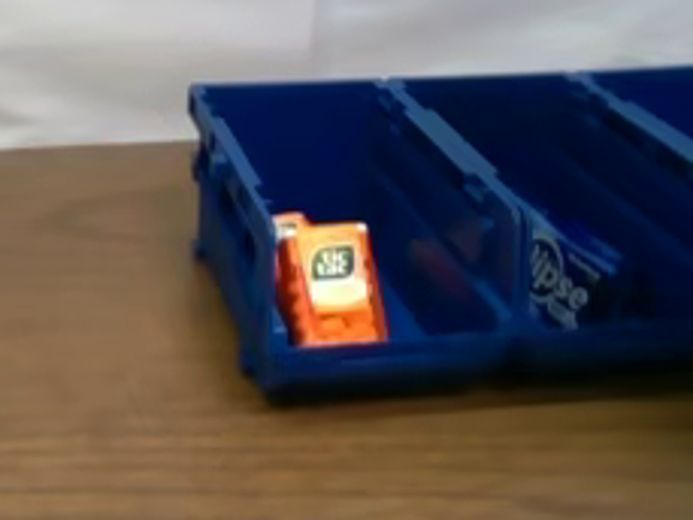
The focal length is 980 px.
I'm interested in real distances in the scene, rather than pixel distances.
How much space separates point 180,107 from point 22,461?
1.028 feet

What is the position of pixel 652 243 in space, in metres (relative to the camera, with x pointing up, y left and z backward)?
(0.007, -0.129, -0.477)

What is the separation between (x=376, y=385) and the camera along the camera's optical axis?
16.12 inches

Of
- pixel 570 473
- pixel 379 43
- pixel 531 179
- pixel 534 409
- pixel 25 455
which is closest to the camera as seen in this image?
pixel 25 455

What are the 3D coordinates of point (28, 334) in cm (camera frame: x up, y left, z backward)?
(-3.3, 14.1, -42.1)

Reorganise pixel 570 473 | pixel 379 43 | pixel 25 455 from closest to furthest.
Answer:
1. pixel 25 455
2. pixel 570 473
3. pixel 379 43

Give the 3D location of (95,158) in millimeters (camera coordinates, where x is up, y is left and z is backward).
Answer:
(63, 153, -589)

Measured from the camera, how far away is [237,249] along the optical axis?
0.415 meters

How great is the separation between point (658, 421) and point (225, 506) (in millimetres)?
183

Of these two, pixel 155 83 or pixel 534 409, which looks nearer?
pixel 534 409

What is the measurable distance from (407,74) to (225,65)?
0.118m

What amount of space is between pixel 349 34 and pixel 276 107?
0.151 metres

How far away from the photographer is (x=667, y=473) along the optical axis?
0.399 metres

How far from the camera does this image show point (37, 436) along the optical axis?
0.362 meters

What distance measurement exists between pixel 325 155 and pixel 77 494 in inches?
9.29

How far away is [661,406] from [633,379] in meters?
0.018

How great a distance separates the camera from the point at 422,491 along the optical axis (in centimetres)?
36.9

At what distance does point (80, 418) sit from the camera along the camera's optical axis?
1.231 ft

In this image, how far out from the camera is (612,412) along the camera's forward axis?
42.7cm

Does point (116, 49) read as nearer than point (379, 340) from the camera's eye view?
No

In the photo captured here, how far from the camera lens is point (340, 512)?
35.2 centimetres

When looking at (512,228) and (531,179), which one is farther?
(531,179)

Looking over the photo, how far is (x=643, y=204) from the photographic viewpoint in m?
0.485
